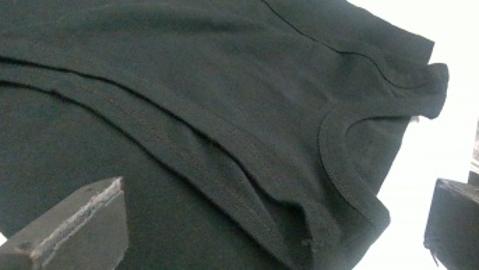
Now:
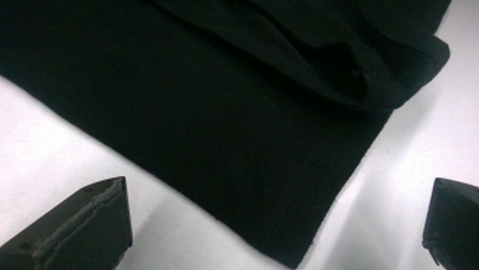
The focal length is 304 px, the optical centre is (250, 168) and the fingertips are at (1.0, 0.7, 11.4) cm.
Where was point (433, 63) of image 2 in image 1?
[374, 233]
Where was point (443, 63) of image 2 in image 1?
[382, 231]
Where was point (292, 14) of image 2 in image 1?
[258, 160]
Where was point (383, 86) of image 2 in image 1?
[327, 256]
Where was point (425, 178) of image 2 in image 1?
out of view
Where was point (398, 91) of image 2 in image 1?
[341, 262]
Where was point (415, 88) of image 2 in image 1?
[357, 259]
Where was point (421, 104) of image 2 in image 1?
[363, 266]
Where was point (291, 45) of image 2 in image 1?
[253, 194]
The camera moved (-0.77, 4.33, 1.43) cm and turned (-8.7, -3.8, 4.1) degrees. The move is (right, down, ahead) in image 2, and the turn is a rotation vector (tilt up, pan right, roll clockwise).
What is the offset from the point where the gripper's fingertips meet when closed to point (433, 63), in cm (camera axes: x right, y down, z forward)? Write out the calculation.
Match in image 1: (374, 233)
Lens distortion: small
Without the rotation = (374, 233) rotated by (8.7, 3.8, -4.1) degrees = (398, 177)
Disparity in y = 177 − 63 = 114 px
Pixels from centre = 177 − 168 = 9 px
Depth = (focal length × move down − pixels from centre × move ahead) / disparity = (304 × 4.33 − 9 × 1.43) / 114 = (1316.32 − 12.87) / 114 = 1303.45 / 114 = 11.4 cm
Right of the camera = (x − centre x) × depth / focal length = (433 − 250) × 11.4 / 304 = 6.9 cm
Down from the camera = (y − centre y) × depth / focal length = (63 − 168) × 11.4 / 304 = -3.9 cm
Offset = (right, down, depth) − fingertips = (6.9, -3.9, 11.4) − (1.0, 0.7, 11.4) = (5.9, -4.6, 0.0) cm
Between the fingers? no
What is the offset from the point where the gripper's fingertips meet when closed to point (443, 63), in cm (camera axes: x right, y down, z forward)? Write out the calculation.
Match in image 1: (382, 231)
Lens distortion: small
Without the rotation = (382, 231) rotated by (8.7, 3.8, -4.1) degrees = (407, 175)
Disparity in y = 175 − 63 = 112 px
Pixels from centre = 175 − 168 = 7 px
Depth = (focal length × move down − pixels from centre × move ahead) / disparity = (304 × 4.33 − 7 × 1.43) / 112 = (1316.32 − 10.01) / 112 = 1306.31 / 112 = 11.7 cm
Right of the camera = (x − centre x) × depth / focal length = (443 − 250) × 11.7 / 304 = 7.4 cm
Down from the camera = (y − centre y) × depth / focal length = (63 − 168) × 11.7 / 304 = -4.0 cm
Offset = (right, down, depth) − fingertips = (7.4, -4.0, 11.7) − (1.0, 0.7, 11.4) = (6.4, -4.7, 0.3) cm
Between the fingers? no
